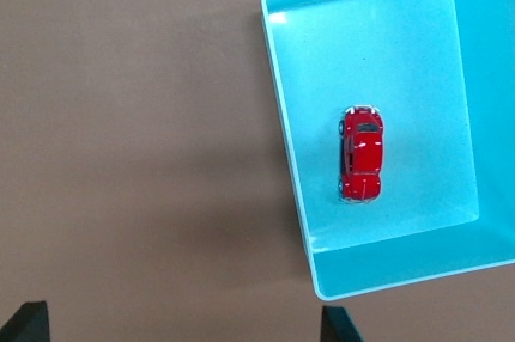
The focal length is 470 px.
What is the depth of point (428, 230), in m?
0.570
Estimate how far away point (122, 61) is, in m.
0.536
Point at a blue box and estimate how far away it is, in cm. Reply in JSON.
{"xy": [417, 38], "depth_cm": 53.4}
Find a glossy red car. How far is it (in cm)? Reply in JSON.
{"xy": [362, 128], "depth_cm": 51.7}
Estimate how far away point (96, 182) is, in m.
0.557
